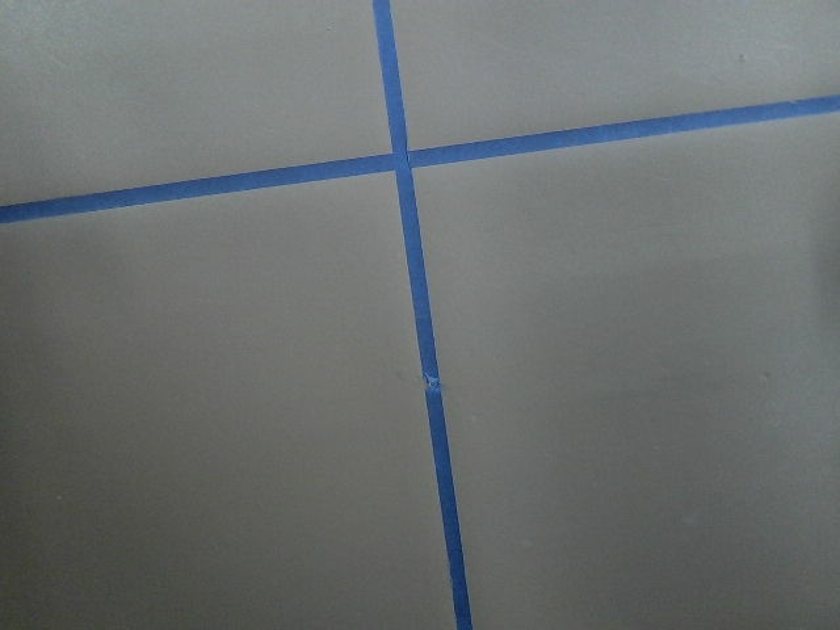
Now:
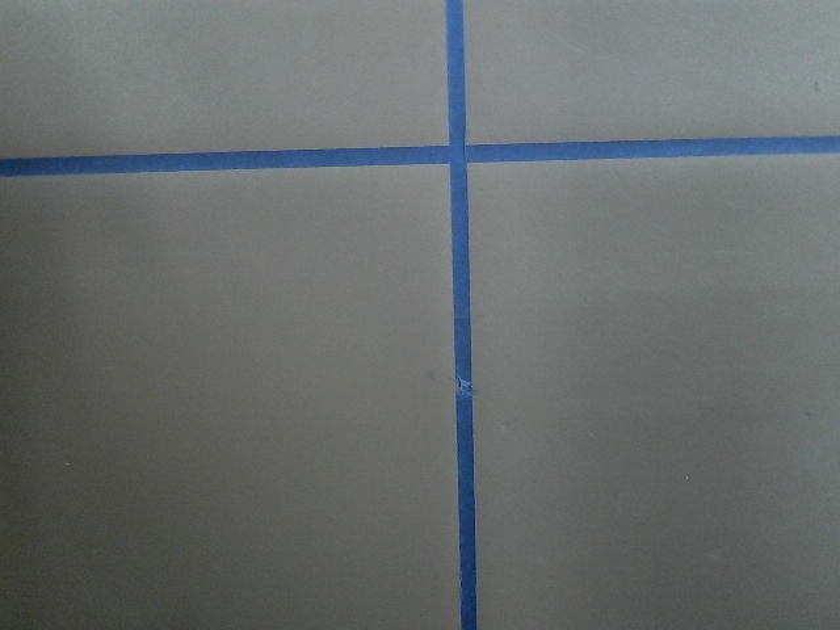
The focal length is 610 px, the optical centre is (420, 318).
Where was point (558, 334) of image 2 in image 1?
[517, 323]
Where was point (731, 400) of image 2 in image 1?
[691, 370]
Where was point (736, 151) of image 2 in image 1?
[670, 129]
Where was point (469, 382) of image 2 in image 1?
[436, 378]
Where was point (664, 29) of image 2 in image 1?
[587, 19]
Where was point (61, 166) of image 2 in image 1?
[21, 212]
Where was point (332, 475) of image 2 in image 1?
[315, 481]
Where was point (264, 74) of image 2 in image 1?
[206, 103]
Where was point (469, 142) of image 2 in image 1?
[411, 148]
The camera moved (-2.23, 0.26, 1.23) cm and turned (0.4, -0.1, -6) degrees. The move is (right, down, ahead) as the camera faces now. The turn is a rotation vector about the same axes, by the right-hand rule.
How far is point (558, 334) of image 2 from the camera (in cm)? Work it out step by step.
Match in image 1: (517, 323)
Lens distortion: small
Corrected for the turn = (517, 323) rotated by (-0.4, 0.1, 6) degrees = (517, 337)
Shift in x = 517 - 558 = -41 px
Pixels from centre = 517 - 420 = 97 px
Depth = (focal length · move right - pixels from centre · move ahead) / shift = (610 · (-2.23) - 97 · 1.23) / (-41) = (-1360.3 - 119.31) / (-41) = -1479.61 / (-41) = 36.1 cm
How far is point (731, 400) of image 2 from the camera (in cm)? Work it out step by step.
Match in image 1: (691, 370)
Lens distortion: small
Corrected for the turn = (691, 370) rotated by (-0.4, 0.1, 6) degrees = (685, 402)
Shift in x = 685 - 731 = -46 px
Pixels from centre = 685 - 420 = 265 px
Depth = (focal length · move right - pixels from centre · move ahead) / shift = (610 · (-2.23) - 265 · 1.23) / (-46) = (-1360.3 - 325.95) / (-46) = -1686.25 / (-46) = 36.7 cm
